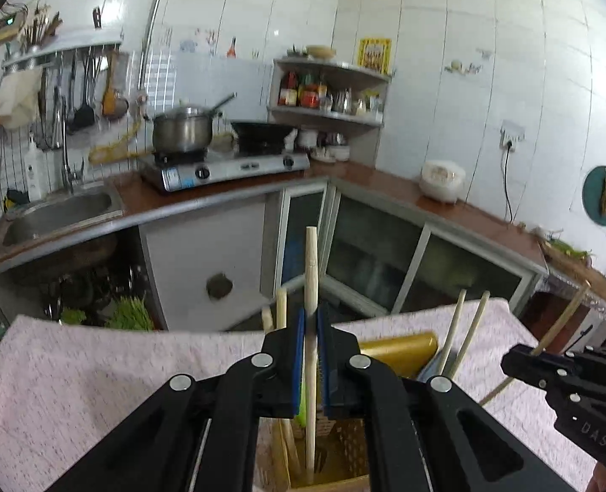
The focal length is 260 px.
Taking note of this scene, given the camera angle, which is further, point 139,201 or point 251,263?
point 251,263

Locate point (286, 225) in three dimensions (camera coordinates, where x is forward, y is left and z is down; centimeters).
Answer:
(117.6, 7.6, -9.1)

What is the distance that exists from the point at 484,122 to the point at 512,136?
18.9cm

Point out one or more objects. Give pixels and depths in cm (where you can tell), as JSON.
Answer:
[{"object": "pot", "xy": [183, 131], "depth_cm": 80.5}, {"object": "sink", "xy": [56, 214]}, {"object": "yellow slotted utensil holder", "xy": [344, 455], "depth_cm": 21.4}, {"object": "wooden chopstick", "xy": [311, 273], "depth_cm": 12.8}]

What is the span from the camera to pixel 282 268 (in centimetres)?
131.4

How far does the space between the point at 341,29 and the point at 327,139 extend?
943 millimetres

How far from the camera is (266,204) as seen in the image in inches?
44.13

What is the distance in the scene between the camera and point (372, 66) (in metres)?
1.428

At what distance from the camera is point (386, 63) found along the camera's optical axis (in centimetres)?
135.9

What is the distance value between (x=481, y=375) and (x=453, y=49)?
1.689 m

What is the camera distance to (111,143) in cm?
87.0

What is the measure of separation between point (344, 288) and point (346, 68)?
129.7cm

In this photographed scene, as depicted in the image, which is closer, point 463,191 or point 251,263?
point 251,263

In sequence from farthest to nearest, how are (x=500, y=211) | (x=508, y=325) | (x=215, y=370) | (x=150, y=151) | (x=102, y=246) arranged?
(x=500, y=211), (x=150, y=151), (x=102, y=246), (x=508, y=325), (x=215, y=370)

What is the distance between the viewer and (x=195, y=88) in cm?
107.8

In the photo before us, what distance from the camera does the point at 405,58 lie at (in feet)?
4.149

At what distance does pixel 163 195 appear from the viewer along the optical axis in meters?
0.776

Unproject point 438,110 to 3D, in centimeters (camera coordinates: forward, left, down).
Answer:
(126.7, -80.8, -81.6)
